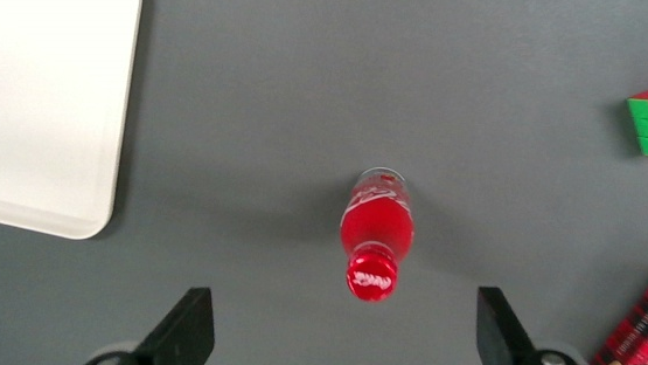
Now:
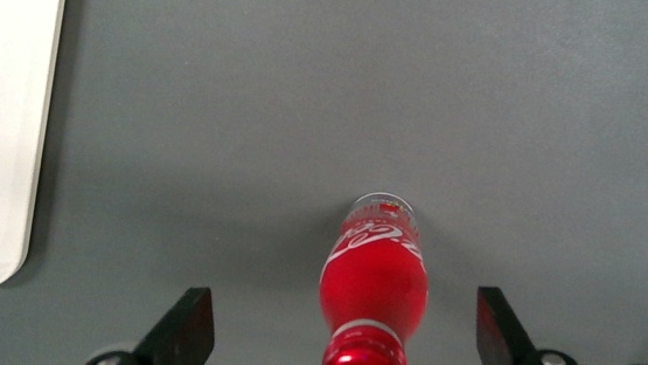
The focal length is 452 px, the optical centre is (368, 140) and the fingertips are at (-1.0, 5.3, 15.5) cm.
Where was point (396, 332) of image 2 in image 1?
[392, 251]
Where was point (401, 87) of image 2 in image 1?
[396, 87]
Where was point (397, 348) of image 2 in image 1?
[393, 256]
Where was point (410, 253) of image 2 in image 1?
[401, 207]
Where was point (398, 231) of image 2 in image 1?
[393, 192]
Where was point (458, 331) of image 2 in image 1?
[437, 273]
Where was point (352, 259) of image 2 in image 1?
[362, 210]
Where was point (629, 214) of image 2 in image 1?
[568, 184]
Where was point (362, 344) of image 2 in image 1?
[371, 252]
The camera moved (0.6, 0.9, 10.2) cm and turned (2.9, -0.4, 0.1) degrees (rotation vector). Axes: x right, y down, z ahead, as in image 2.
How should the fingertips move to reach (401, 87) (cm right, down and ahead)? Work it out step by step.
Match in image 1: (396, 87)
Lens distortion: small
Corrected for the turn = (396, 87) rotated by (-2.9, 0.4, -0.1) degrees = (399, 110)
Parallax in y = 110 - 87 = 23 px
Pixels from centre = 110 - 140 = -30 px
Depth = (focal length * move down - pixels from centre * move ahead) / parallax = (452 * 0.9 - (-30) * 10.2) / 23 = (406.8 - (-306)) / 23 = 712.8 / 23 = 31.0 cm
Right of the camera = (x - centre x) * depth / focal length = (401 - 368) * 31.0 / 452 = 2.3 cm
Down from the camera = (y - centre y) * depth / focal length = (87 - 140) * 31.0 / 452 = -3.6 cm
Offset = (right, down, depth) - fingertips = (2.3, -3.6, 31.0) - (-1.0, 5.3, 15.5) = (3.3, -8.9, 15.5) cm
Between the fingers? no
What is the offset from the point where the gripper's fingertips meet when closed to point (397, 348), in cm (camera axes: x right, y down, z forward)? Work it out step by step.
Match in image 1: (393, 256)
Lens distortion: small
Corrected for the turn = (393, 256) rotated by (-2.9, 0.4, -0.1) degrees = (397, 281)
Parallax in y = 281 - 348 = -67 px
Pixels from centre = 281 - 140 = 141 px
Depth = (focal length * move down - pixels from centre * move ahead) / parallax = (452 * 0.9 - 141 * 10.2) / (-67) = (406.8 - 1438.2) / (-67) = -1031.4 / (-67) = 15.4 cm
Right of the camera = (x - centre x) * depth / focal length = (397 - 368) * 15.4 / 452 = 1.0 cm
Down from the camera = (y - centre y) * depth / focal length = (348 - 140) * 15.4 / 452 = 7.1 cm
Offset = (right, down, depth) - fingertips = (1.0, 7.1, 15.4) - (-1.0, 5.3, 15.5) = (2.0, 1.8, -0.1) cm
Between the fingers? no
